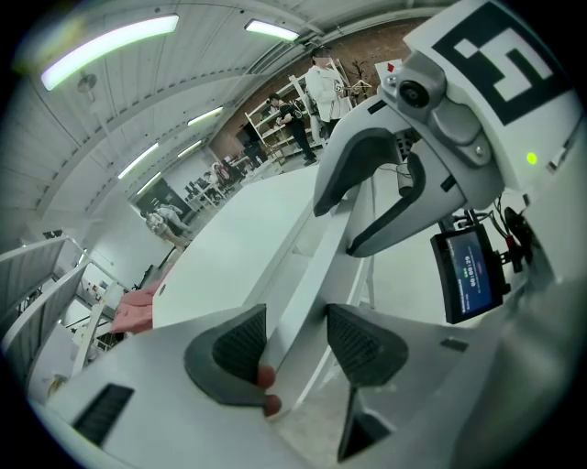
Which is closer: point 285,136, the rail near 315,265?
The rail near 315,265

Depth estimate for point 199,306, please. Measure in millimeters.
268 mm

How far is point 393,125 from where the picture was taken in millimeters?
71 mm

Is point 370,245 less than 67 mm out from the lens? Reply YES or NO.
NO

